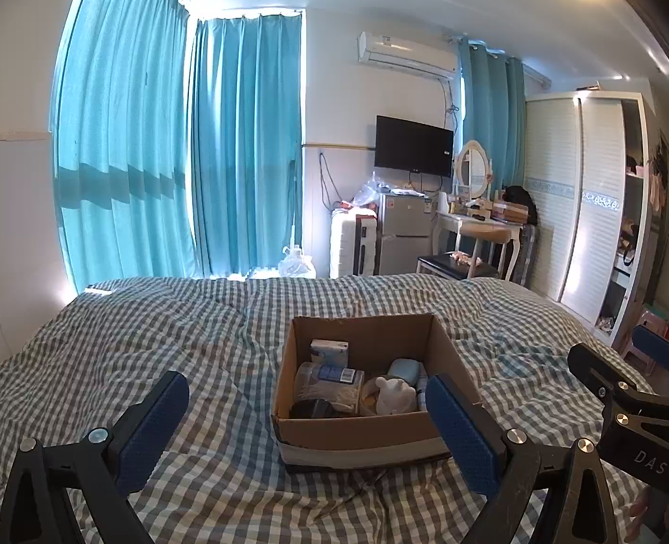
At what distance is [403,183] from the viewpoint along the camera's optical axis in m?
2.35

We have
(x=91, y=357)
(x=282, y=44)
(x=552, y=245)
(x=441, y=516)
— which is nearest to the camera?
(x=441, y=516)

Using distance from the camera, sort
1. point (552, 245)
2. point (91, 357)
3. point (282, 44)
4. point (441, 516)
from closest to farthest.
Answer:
point (441, 516)
point (91, 357)
point (282, 44)
point (552, 245)

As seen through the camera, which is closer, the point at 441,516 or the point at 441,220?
the point at 441,516

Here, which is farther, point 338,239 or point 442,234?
point 442,234

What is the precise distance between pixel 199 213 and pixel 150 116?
1.03m

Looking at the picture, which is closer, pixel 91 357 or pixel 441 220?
pixel 91 357

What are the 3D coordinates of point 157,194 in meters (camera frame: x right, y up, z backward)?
(-1.033, 0.482, -1.449)

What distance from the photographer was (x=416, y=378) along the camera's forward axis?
0.41 m

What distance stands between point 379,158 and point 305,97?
2.537 ft

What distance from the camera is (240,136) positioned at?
2101mm

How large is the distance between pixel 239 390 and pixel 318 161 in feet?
7.04

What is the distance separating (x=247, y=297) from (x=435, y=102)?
8.104ft

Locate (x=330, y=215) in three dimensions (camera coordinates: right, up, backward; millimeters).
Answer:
(-26, 468, -2387)

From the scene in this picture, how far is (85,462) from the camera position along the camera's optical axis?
41mm

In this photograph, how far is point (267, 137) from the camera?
7.102 ft

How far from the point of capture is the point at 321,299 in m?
0.67

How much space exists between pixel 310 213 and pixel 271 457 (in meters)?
2.21

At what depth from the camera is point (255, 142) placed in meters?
2.14

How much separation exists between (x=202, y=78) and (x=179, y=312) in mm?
2257

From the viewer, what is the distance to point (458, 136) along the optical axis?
91.22 inches

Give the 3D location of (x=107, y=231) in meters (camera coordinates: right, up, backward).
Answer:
(-0.966, 0.196, -0.962)

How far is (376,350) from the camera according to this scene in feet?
1.43
